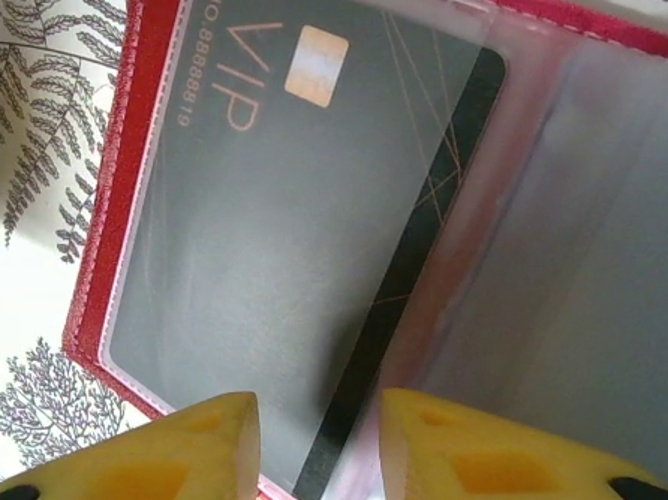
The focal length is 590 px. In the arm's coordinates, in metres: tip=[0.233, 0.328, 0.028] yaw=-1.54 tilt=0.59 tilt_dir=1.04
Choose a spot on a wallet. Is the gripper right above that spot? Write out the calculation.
Wallet: at (396, 168)
Where the gripper would land: (350, 389)
Error right in the picture ≈ 0.008 m
Error up in the picture ≈ 0.039 m
Picture right, in the arm's axes = (cos(yaw), sin(yaw)) = (cos(-1.54), sin(-1.54)) = (0.031, -1.000)
Picture up, in the arm's axes = (-sin(yaw), cos(yaw)) = (1.000, 0.031)
Move = error right × picture right + error up × picture up = 0.008 × (0.031, -1.000) + 0.039 × (1.000, 0.031) = (0.039, -0.007) m
Goal = tip + move = (0.233, 0.328) + (0.039, -0.007) = (0.272, 0.321) m
Distance to move = √(0.039² + (-0.007)²) = 0.040 m
Lined up (within 0.02 m)? 0.040 ≥ 0.02, so no
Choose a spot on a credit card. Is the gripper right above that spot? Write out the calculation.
Credit card: at (327, 116)
Where the gripper would land: (350, 389)
Error right in the picture ≈ -0.004 m
Error up in the picture ≈ 0.047 m
Picture right, in the arm's axes = (cos(yaw), sin(yaw)) = (cos(-1.54), sin(-1.54)) = (0.031, -1.000)
Picture up, in the arm's axes = (-sin(yaw), cos(yaw)) = (1.000, 0.031)
Move = error right × picture right + error up × picture up = -0.004 × (0.031, -1.000) + 0.047 × (1.000, 0.031) = (0.047, 0.005) m
Goal = tip + move = (0.233, 0.328) + (0.047, 0.005) = (0.280, 0.333) m
Distance to move = √(0.047² + 0.005²) = 0.047 m
Lined up (within 0.02 m)? 0.047 ≥ 0.02, so no
